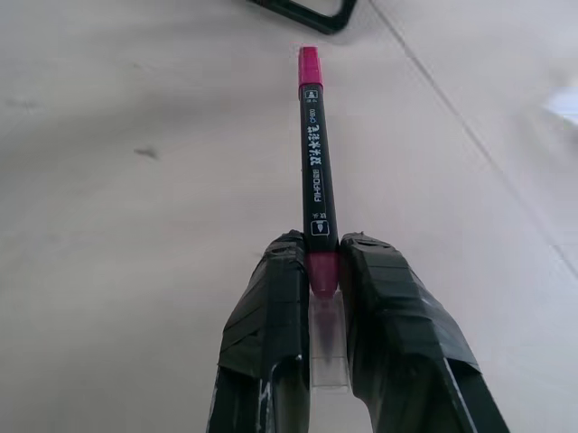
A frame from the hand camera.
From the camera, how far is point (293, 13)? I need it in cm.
22.2 centimetres
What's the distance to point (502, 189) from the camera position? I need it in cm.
22.6 centimetres
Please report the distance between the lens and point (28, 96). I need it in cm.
15.0 centimetres
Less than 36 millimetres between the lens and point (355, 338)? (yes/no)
no
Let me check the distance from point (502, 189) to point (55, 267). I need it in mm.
245 millimetres
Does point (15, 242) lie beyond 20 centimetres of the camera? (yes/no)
no
